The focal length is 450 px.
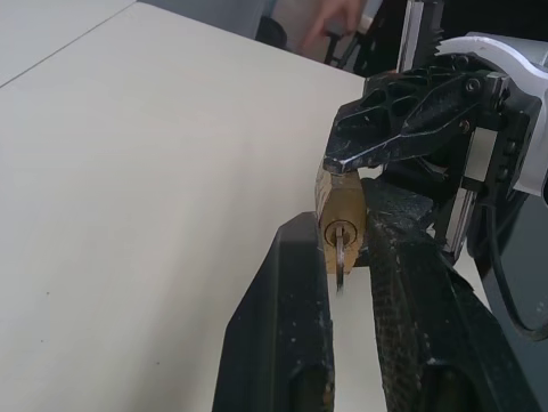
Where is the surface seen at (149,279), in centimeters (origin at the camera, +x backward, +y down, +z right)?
(-25.1, 3.9, -6.7)

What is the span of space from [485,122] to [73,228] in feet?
0.728

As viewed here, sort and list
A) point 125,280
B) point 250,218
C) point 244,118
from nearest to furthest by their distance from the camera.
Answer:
1. point 125,280
2. point 250,218
3. point 244,118

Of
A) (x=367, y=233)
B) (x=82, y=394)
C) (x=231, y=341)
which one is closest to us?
(x=231, y=341)

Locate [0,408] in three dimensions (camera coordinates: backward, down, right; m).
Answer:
(-0.185, 0.079, -0.106)

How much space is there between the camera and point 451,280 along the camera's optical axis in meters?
0.070

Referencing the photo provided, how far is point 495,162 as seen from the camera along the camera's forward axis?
0.493ft

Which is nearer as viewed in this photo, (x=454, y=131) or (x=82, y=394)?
(x=454, y=131)

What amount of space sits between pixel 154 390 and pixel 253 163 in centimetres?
20.0

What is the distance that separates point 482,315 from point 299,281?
0.028m

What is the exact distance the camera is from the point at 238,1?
0.868 meters

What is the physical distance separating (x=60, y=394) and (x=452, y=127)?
7.29 inches

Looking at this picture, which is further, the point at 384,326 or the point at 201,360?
the point at 201,360

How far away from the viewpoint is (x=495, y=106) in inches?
5.61

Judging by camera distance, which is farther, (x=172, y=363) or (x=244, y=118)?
(x=244, y=118)

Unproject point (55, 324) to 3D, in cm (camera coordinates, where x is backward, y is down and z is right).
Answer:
(-21.7, 5.5, -10.1)

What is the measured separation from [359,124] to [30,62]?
37.6 centimetres

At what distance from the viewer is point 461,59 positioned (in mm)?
167

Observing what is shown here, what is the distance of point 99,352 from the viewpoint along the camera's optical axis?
213 millimetres

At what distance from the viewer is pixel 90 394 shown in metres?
0.198

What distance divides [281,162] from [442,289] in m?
0.315

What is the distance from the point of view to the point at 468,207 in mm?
166

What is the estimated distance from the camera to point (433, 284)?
6.9 centimetres
